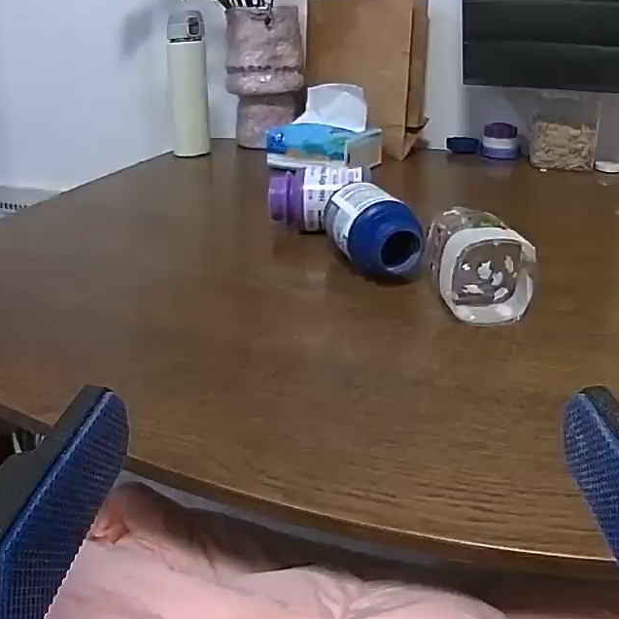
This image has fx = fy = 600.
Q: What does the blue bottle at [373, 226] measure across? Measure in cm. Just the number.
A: 6.3
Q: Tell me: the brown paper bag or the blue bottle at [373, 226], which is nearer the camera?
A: blue bottle
